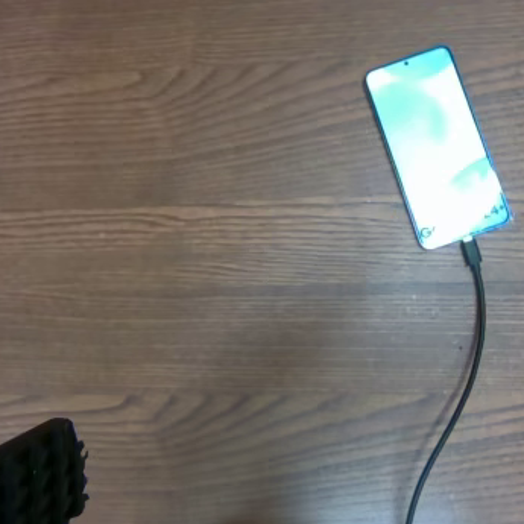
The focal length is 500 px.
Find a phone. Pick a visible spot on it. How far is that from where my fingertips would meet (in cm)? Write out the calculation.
Where the fingertips would meet: pixel (313, 449), depth ≈ 9.5 cm
Phone: pixel (447, 176), depth ≈ 39.9 cm
Forward = object depth − fingertip depth = 39.9 − 9.5 = 30.4 cm
Right of the fingertips ≈ 10.5 cm
Down from the fingertips ≈ -11.2 cm
Straight-line distance = √(forward² + right² + down²) = √(30.4² + 10.5² + (-11.2)²) = 34.1 cm
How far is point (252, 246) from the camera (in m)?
0.417
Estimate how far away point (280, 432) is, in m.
0.408
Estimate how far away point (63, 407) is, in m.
0.425
